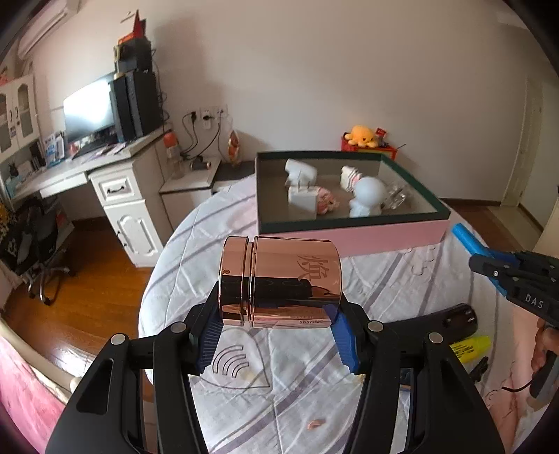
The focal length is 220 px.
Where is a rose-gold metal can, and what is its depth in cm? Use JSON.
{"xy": [274, 283], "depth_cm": 9.1}
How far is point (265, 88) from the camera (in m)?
1.070
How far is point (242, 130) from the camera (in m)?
1.224
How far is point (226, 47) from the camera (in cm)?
88.1
